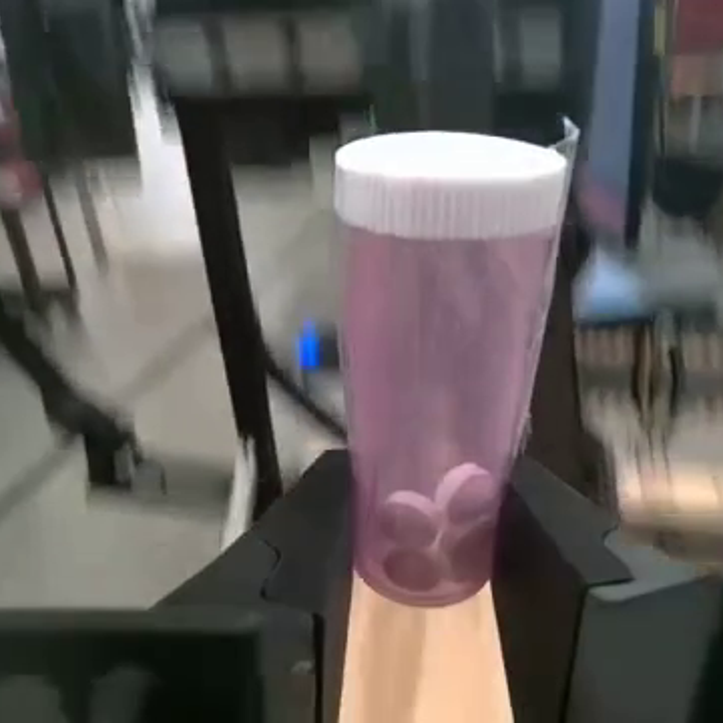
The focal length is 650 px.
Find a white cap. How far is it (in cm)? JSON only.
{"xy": [432, 183], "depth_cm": 6.7}
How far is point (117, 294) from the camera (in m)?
4.265
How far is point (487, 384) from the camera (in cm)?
7.8
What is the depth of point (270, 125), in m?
0.209
